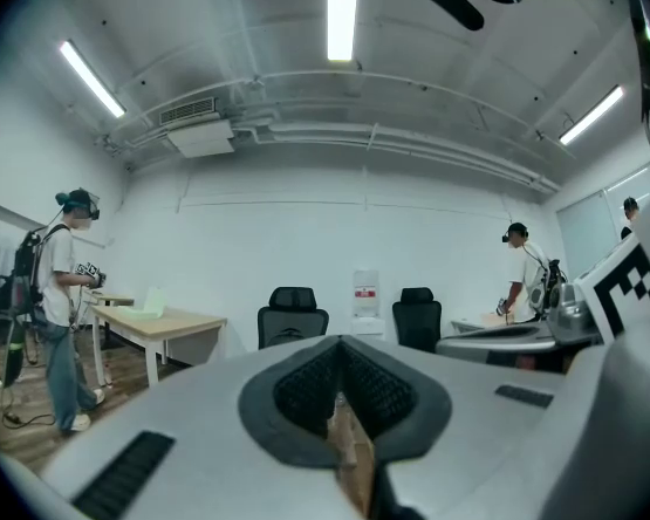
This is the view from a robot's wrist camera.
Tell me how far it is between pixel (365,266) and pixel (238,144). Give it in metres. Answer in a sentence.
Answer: It's about 2.26 m.
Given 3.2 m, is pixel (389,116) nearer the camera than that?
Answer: yes
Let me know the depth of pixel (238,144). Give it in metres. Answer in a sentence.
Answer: That's 1.98 m.
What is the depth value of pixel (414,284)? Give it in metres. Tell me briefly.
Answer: Maybe 1.77 m.
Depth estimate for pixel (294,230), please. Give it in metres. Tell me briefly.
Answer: Looks like 1.90 m.
